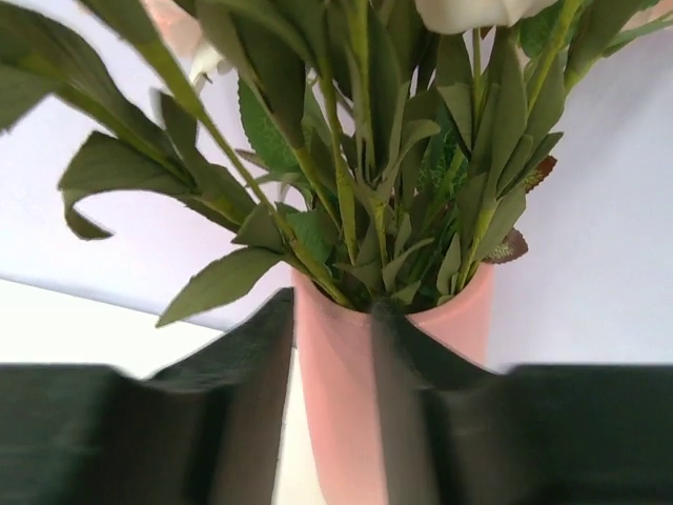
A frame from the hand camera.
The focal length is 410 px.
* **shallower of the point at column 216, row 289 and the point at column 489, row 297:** The point at column 216, row 289
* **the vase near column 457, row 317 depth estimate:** 0.155 m
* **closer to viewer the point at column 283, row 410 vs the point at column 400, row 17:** The point at column 400, row 17
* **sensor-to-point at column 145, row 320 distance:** 0.518 m
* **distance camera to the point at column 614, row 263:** 0.282 m
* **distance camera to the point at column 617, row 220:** 0.259 m
